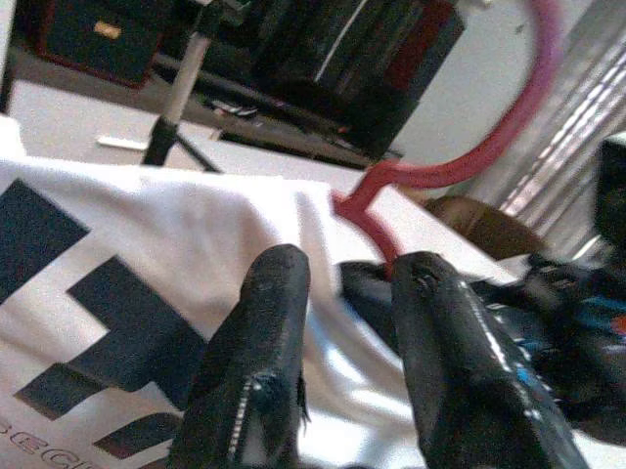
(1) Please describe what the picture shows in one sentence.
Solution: Two dark gripper fingers are positioned at a white fabric item with dark printed shapes, with a curved red object beside it and a pale table and dark equipment in the background.
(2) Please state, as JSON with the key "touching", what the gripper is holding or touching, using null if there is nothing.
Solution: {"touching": "white fabric with dark printed shapes"}
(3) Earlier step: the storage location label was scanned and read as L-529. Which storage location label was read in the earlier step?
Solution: Label L-529
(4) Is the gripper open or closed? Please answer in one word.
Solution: Open
(5) distance camera the white cloth near <148, 244>
Reply in plain English.
Solution: Estimated at 11.8 cm.
